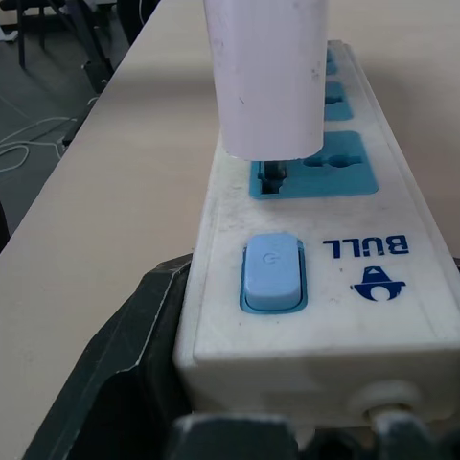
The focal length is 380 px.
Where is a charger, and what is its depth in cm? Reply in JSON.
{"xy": [266, 77], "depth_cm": 6.7}
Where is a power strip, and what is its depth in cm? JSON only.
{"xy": [329, 288], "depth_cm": 7.0}
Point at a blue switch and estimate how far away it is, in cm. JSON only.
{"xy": [270, 272], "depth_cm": 7.0}
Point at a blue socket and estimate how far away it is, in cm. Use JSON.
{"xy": [313, 167], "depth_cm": 9.9}
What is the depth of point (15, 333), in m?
0.11
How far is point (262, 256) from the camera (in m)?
0.07
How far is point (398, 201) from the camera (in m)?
0.09
